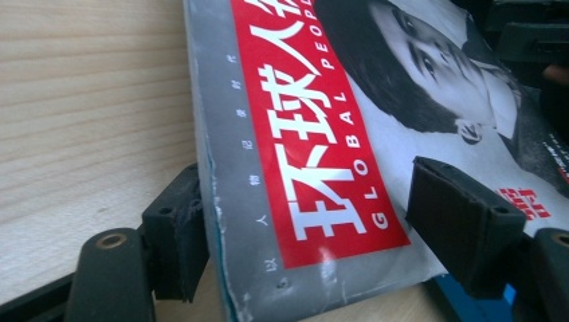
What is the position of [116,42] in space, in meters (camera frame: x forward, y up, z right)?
(0.144, 0.059, -0.084)

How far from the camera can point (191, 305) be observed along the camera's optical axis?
0.335 feet

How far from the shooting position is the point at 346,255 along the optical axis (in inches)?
3.15

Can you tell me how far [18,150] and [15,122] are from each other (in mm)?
12

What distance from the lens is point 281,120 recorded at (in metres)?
0.088

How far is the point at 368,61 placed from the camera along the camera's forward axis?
0.138 m

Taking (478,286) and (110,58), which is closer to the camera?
(478,286)

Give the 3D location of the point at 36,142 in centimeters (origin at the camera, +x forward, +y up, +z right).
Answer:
(11.0, 0.7, -9.4)

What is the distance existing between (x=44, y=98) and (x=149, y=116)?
39 millimetres

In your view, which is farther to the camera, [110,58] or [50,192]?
[110,58]

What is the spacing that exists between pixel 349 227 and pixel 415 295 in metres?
0.116

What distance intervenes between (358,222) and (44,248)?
4.13 inches

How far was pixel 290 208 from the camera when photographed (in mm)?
77

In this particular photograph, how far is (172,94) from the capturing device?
14.8 cm

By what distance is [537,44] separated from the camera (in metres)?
0.194

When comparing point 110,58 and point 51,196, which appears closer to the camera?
point 51,196

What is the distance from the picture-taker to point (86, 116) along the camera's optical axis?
0.402 ft

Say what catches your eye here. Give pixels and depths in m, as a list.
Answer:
- magazine (322,134): 0.095 m
